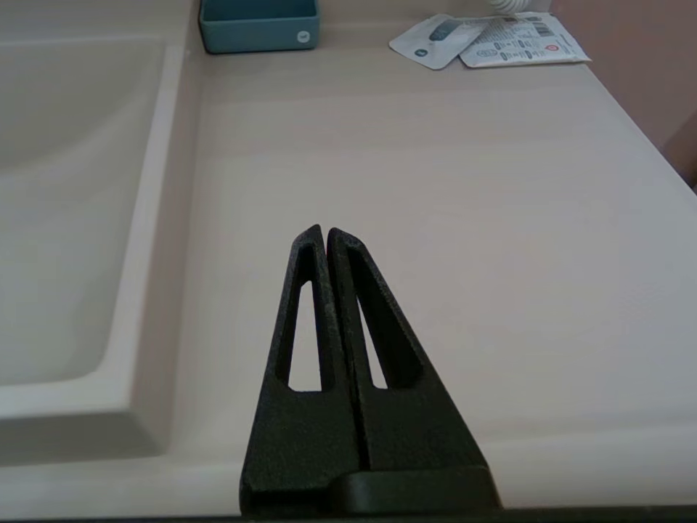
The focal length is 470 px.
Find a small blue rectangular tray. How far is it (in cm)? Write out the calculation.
Position in the image: (246, 26)
Edges: (200, 26), (319, 26)
Apparent size = 319 - 200 = 119 px
Physical size ≈ 11.4 cm
Depth = focal length * physical size / apparent size = 470 * 11.4 / 119 = 45.0 cm
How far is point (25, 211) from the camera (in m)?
0.416
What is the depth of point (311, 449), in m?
0.071
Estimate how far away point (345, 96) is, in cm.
42.6
